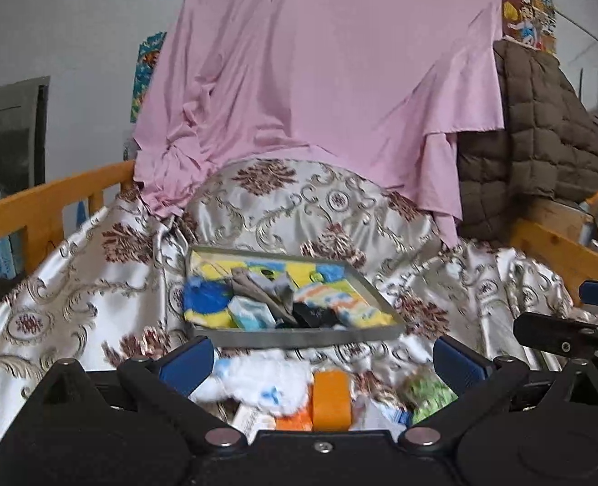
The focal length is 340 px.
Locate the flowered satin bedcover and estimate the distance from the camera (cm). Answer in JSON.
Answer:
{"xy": [91, 271], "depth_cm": 43.0}

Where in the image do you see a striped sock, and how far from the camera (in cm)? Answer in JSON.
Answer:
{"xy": [346, 303], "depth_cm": 54.6}

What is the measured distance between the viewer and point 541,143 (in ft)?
2.206

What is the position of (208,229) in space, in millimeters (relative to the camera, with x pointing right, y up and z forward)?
(-190, 29, 699)

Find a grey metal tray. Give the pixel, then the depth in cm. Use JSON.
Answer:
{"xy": [296, 336], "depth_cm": 46.4}

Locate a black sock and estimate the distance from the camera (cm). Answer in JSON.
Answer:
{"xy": [315, 316], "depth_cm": 49.8}

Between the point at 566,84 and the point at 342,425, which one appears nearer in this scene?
the point at 342,425

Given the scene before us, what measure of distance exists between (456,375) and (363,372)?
34.9cm

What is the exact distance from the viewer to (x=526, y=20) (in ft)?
3.341

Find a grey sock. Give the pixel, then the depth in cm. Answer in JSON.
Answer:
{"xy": [269, 291], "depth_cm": 49.9}

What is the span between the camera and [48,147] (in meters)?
1.143

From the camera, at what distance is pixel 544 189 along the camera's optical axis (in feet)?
2.156

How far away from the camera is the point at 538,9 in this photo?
100.8 centimetres

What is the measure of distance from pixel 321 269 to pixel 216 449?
661 millimetres

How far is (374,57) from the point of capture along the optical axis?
41.73 inches

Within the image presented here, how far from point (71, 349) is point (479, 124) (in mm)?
1011

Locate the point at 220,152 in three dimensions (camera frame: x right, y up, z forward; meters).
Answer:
(-0.260, 0.297, 1.076)

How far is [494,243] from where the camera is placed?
81.8cm

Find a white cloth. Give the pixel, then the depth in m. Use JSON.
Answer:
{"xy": [265, 380], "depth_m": 0.320}

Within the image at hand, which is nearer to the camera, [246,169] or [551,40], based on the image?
[246,169]

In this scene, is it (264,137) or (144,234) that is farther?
(264,137)

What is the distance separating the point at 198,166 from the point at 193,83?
0.344m

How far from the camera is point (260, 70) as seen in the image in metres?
1.072
